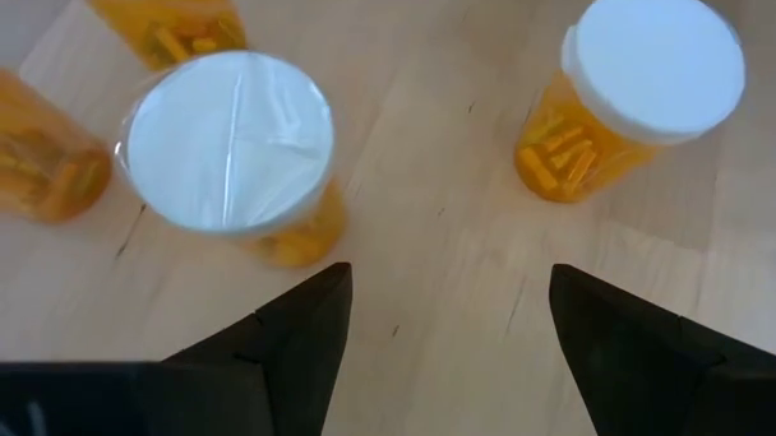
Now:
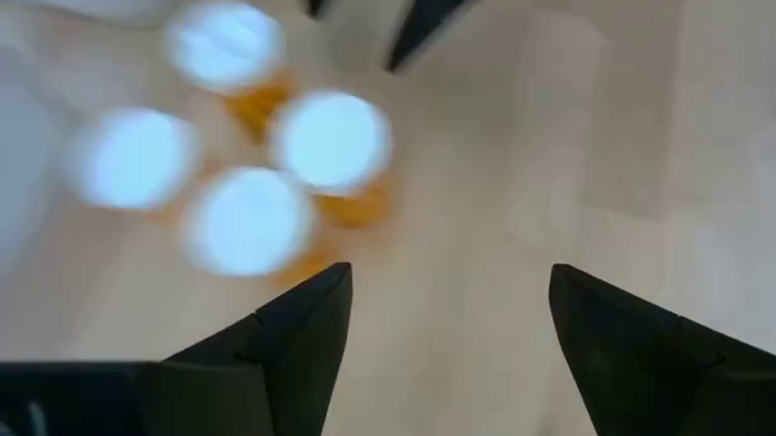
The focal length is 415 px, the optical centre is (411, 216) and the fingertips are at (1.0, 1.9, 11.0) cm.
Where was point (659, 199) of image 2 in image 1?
[712, 227]
